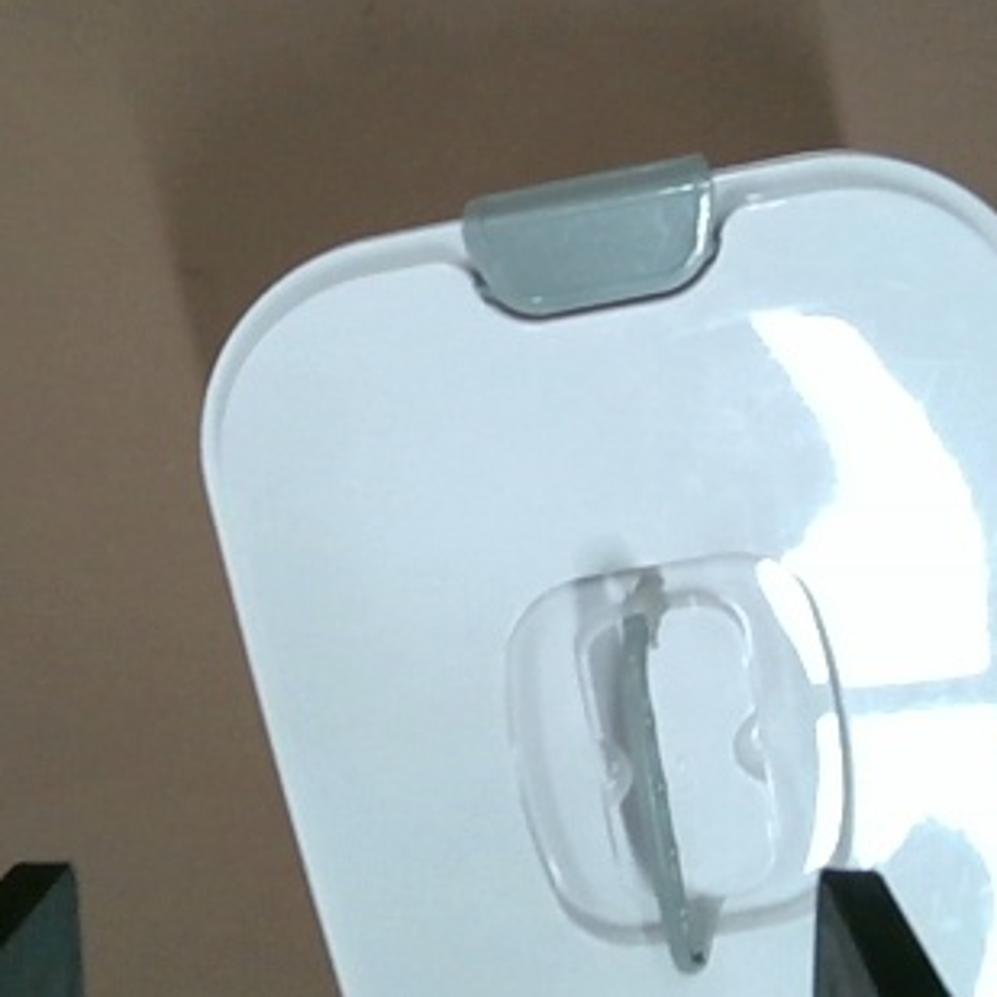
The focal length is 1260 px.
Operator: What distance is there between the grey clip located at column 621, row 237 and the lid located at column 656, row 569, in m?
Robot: approx. 0.093 m
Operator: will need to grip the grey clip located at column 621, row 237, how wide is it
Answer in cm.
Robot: approx. 3.2 cm
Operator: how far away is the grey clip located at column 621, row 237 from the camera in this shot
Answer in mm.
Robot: approx. 319 mm
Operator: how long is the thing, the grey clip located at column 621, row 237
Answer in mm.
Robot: approx. 62 mm
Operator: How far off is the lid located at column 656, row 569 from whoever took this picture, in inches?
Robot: approx. 13.8 in
